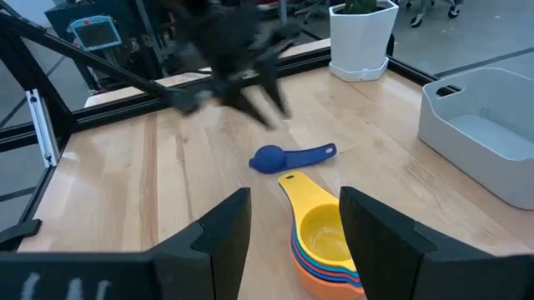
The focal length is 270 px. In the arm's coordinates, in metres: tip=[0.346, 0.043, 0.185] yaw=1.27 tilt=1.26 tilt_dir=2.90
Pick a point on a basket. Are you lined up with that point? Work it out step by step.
Basket: pixel (483, 132)
Spot straight below the gripper: below the picture
Offset right in the picture ≈ 0.284 m
Offset up in the picture ≈ 0.265 m
Picture right, in the arm's axes = (cos(yaw), sin(yaw)) = (cos(1.27), sin(1.27)) = (0.296, 0.955)
Picture up, in the arm's axes = (-sin(yaw), cos(yaw)) = (-0.955, 0.296)
Move = offset right × picture right + offset up × picture up = 0.284 × (0.296, 0.955) + 0.265 × (-0.955, 0.296) = (-0.169, 0.350) m
Goal = tip + move = (0.346, 0.043) + (-0.169, 0.350) = (0.177, 0.393) m
Length of the move = √((-0.169)² + 0.350²) = 0.389 m
Lined up (within 0.02 m)? 0.389 ≥ 0.02, so no
